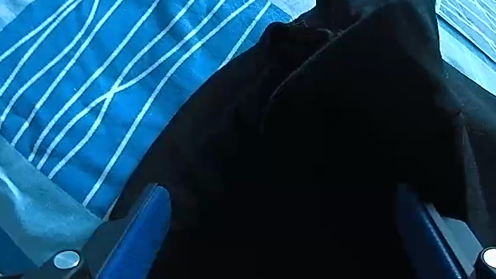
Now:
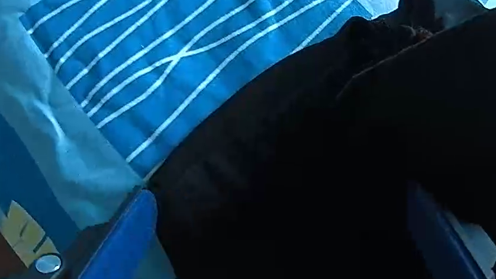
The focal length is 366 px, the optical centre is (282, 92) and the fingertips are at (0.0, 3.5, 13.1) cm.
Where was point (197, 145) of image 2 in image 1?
[147, 175]
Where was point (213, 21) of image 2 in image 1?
[139, 51]
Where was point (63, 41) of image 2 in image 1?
[0, 99]
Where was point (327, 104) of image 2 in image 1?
[260, 112]
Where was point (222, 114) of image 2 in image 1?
[165, 141]
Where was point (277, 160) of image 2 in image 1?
[224, 175]
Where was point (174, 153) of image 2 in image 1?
[126, 187]
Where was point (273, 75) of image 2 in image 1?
[205, 94]
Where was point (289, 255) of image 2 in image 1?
[256, 264]
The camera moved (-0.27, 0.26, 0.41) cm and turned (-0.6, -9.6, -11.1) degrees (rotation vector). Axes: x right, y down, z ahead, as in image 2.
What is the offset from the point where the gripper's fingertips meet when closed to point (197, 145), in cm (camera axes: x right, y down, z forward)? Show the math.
In image 1: (147, 175)
Lens distortion: too large to triangulate
Depth ~ 14.9 cm
Right of the camera = (x - centre x) * depth / focal length = (197 - 282) * 14.9 / 366 = -3.5 cm
Down from the camera = (y - centre y) * depth / focal length = (145 - 92) * 14.9 / 366 = 2.2 cm
Offset = (right, down, depth) - fingertips = (-3.5, 2.2, 14.9) - (0.0, 3.5, 13.1) = (-3.5, -1.3, 1.8) cm
Between the fingers? no
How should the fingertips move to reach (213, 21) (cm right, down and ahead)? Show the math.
In image 1: (139, 51)
Lens distortion: small
Corrected for the turn = (139, 51) rotated by (0.6, 9.6, 11.1) degrees = (216, 29)
Shift in y = 29 - 21 = 8 px, too small to triangulate
Depth ~ 18.6 cm
Right of the camera = (x - centre x) * depth / focal length = (213 - 282) * 18.6 / 366 = -3.5 cm
Down from the camera = (y - centre y) * depth / focal length = (21 - 92) * 18.6 / 366 = -3.6 cm
Offset = (right, down, depth) - fingertips = (-3.5, -3.6, 18.6) - (0.0, 3.5, 13.1) = (-3.5, -7.1, 5.5) cm
Between the fingers? no
